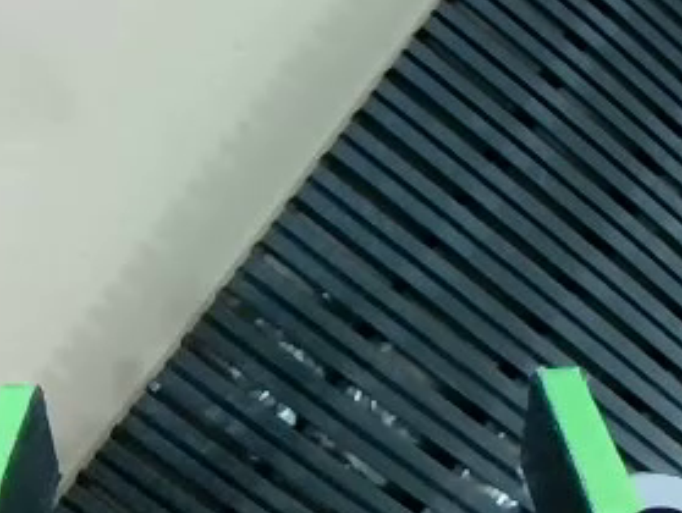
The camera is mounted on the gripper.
Q: Need depth of the surface at column 624, row 6 from the camera. Measure in inches. Roughly is fine.
A: 10
Q: Taking depth into account, what's the distance between the surface at column 145, row 123 and the surface at column 519, row 404 (inches)? Roughly is fine.
A: 5
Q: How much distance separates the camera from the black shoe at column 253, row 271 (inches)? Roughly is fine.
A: Not in view.
